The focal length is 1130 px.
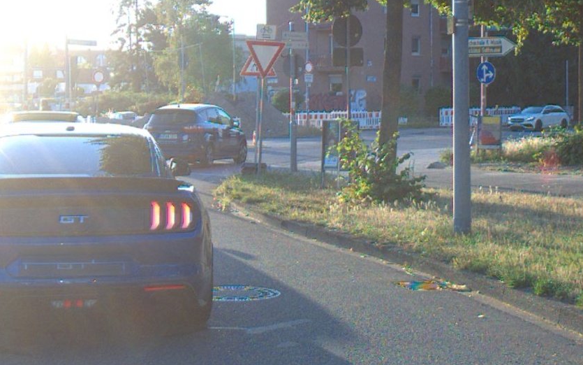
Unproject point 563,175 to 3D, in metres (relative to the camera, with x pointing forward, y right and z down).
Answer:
(22.91, 5.56, -0.13)

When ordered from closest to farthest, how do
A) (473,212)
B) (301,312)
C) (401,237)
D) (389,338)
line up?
(389,338) → (301,312) → (401,237) → (473,212)

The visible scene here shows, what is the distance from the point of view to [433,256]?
10854 millimetres

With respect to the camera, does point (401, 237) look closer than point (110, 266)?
No

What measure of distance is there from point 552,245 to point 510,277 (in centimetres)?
197

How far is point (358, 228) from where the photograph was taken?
13.0 metres

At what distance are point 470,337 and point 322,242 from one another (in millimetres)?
5675

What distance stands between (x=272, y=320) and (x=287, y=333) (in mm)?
425

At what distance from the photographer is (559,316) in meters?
8.27

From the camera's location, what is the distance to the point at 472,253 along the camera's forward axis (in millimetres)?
10591

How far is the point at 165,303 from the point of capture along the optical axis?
7372mm

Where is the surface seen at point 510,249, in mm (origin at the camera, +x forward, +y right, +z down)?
(10696, 2077, 605)

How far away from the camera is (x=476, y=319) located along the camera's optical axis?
8294 millimetres

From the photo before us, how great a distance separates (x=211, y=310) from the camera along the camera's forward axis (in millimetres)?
7863

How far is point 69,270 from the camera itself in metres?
6.91

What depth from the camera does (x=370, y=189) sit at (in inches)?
681

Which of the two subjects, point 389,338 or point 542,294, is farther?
point 542,294

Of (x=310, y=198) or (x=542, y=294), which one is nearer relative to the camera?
(x=542, y=294)

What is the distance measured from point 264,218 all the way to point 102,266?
903 cm

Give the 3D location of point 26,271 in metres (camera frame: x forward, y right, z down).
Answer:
(6.82, -1.57, 0.50)

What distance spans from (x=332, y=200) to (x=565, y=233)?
5789mm

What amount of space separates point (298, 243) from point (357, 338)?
5.50 meters

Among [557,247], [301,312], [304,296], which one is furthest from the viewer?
[557,247]
